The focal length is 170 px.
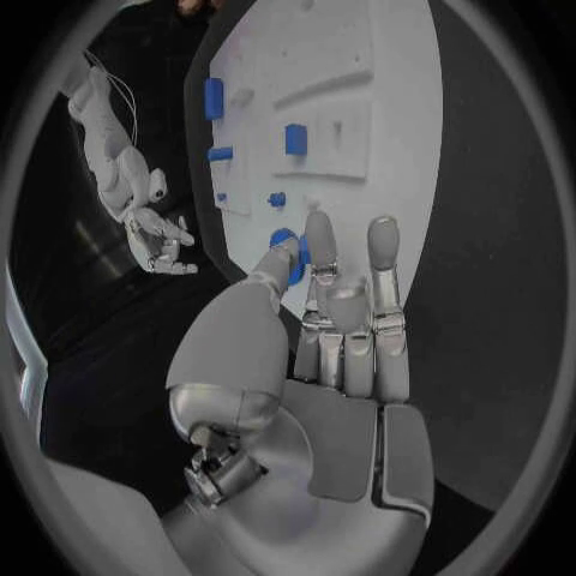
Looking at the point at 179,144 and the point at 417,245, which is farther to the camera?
the point at 179,144

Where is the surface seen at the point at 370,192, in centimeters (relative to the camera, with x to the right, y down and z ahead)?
(6.4, -6.3, 11.6)

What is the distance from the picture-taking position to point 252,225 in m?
0.26

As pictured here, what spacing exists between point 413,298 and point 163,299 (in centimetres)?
128.5

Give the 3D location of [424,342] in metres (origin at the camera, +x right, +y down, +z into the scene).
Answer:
(0.128, 0.041, 0.124)

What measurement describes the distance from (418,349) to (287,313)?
200 mm

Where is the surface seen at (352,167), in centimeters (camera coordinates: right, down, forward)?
(4.9, -7.8, 11.3)

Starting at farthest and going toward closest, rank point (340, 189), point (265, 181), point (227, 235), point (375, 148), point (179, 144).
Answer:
point (179, 144) > point (227, 235) > point (265, 181) > point (340, 189) > point (375, 148)

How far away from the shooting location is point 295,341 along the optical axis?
0.904ft

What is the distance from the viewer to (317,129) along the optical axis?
121 mm

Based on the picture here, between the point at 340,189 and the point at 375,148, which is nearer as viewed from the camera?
the point at 375,148

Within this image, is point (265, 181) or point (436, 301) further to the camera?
point (265, 181)

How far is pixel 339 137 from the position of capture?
0.11 metres

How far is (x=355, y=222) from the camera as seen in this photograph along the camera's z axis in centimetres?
13.7

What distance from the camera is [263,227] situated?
0.24 metres

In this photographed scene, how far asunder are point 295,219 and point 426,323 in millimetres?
165

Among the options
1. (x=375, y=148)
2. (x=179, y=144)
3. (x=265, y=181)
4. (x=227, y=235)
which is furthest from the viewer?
(x=179, y=144)

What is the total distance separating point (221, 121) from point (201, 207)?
320 mm

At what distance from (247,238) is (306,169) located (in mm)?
173

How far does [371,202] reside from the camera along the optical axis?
119 mm

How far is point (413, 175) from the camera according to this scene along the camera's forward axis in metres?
0.09

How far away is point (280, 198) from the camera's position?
181 mm

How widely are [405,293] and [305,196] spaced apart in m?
0.12
